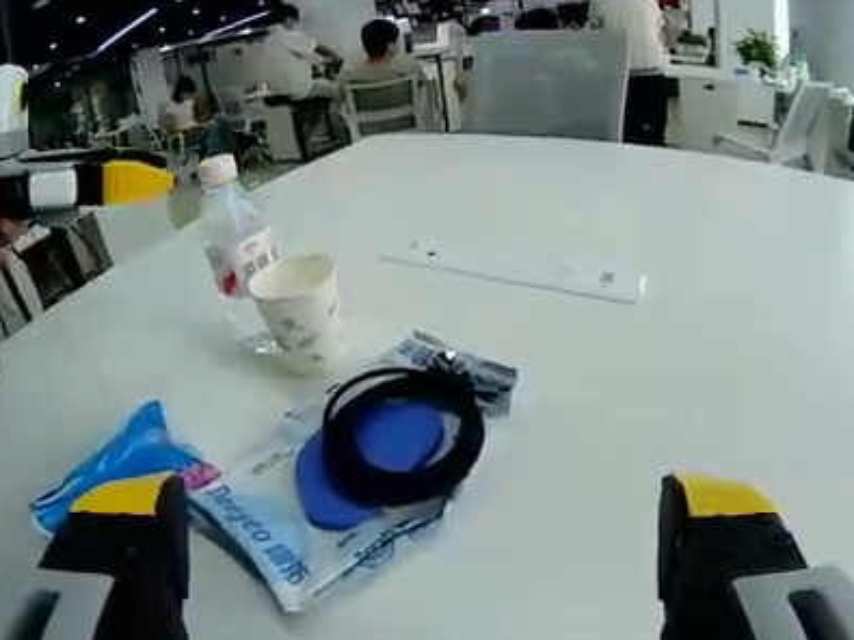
length estimate for the paper cup:
0.10 m
farthest of the power strip and the paper cup:
The power strip
the paper cup est. width:
0.06 m
